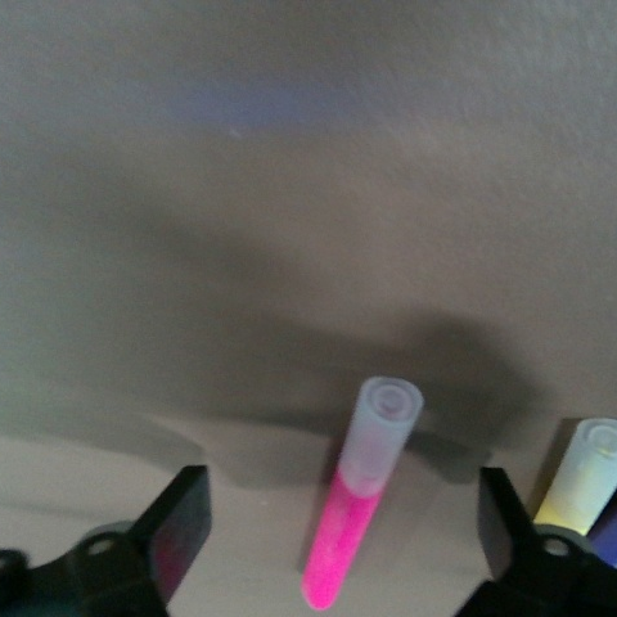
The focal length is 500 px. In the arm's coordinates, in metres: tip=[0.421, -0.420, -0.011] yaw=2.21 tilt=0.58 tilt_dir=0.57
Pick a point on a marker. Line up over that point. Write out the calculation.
Marker: at (347, 541)
Where the gripper would land: (344, 502)
Offset right in the image: about 0.002 m
Offset up in the image: about 0.001 m
Image right, in the arm's axes = (cos(yaw), sin(yaw)) = (cos(2.21), sin(2.21)) = (-0.597, 0.803)
Image up, in the arm's axes = (-sin(yaw), cos(yaw)) = (-0.803, -0.597)
Move = offset right * image right + offset up * image up = 0.002 * (-0.597, 0.803) + 0.001 * (-0.803, -0.597) = (-0.002, 0.001) m
Goal = tip + move = (0.421, -0.420) + (-0.002, 0.001) = (0.419, -0.419) m
Distance to move = sqrt((-0.002)^2 + 0.001^2) = 0.002 m
Lined up to begin with (within 0.02 m)? 0.002 < 0.02, so yes
